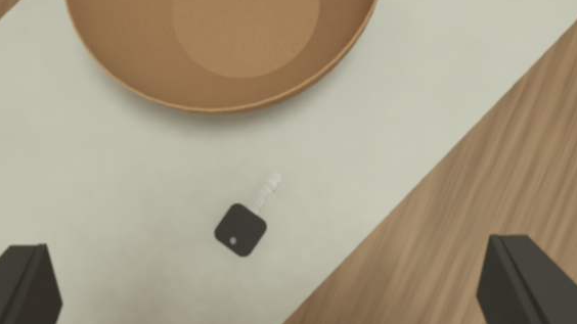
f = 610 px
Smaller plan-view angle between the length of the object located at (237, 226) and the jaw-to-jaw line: 54 degrees
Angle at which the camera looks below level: 81 degrees
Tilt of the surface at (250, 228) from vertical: 90 degrees
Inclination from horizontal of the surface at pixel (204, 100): 62 degrees
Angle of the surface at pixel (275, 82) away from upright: 38 degrees
